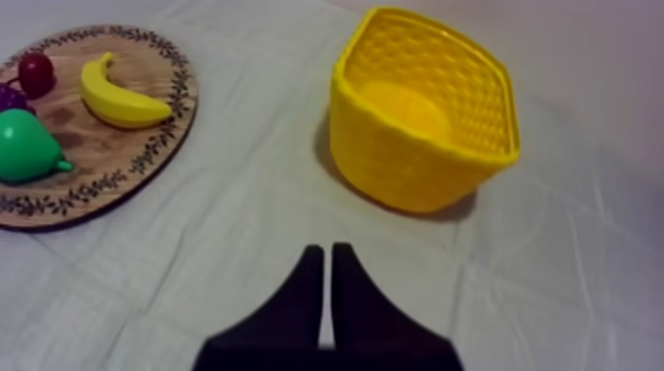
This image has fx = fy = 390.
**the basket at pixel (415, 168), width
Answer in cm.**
16.3

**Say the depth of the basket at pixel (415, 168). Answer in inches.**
12.2

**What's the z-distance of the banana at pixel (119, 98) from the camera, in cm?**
31.2

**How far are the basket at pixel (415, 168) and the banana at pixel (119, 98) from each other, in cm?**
28.0

